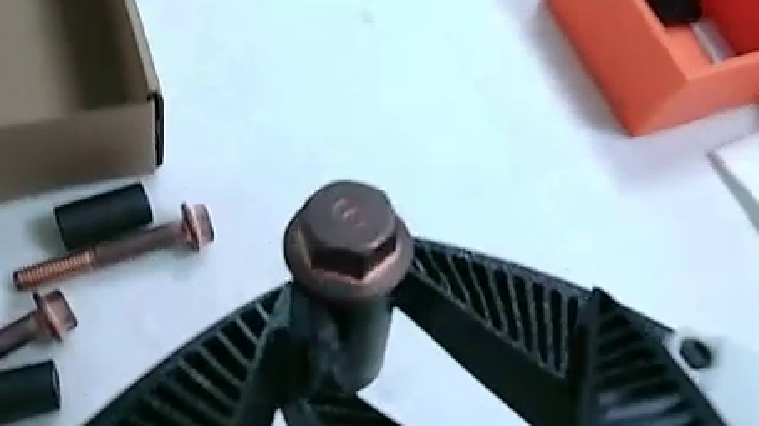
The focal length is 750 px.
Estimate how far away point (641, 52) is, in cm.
37.1
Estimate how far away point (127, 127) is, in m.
0.28
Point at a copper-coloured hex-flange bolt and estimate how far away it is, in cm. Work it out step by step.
Location: (193, 233)
Edge pixels: (28, 265), (211, 222)
Apparent size = sqrt((211 - 28)**2 + (265 - 222)**2) = 188 px
Physical size ~ 6.8 cm
Depth = focal length * physical size / apparent size = 750 * 6.8 / 188 = 27.1 cm
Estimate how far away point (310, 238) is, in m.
0.12
